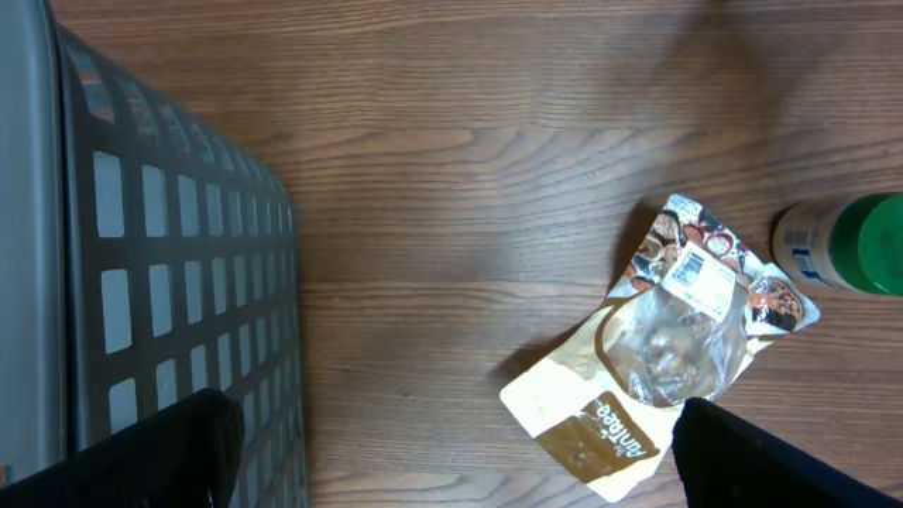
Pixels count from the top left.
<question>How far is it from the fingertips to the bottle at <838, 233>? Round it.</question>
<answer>32 centimeters</answer>
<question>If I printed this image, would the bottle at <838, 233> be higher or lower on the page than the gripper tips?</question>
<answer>higher</answer>
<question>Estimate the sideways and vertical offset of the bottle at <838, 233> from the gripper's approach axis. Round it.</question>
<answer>right: 25 centimeters / down: 4 centimeters</answer>
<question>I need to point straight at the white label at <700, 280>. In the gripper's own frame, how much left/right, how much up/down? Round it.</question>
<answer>right: 17 centimeters / down: 8 centimeters</answer>
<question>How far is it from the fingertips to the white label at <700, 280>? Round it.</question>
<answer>28 centimeters</answer>
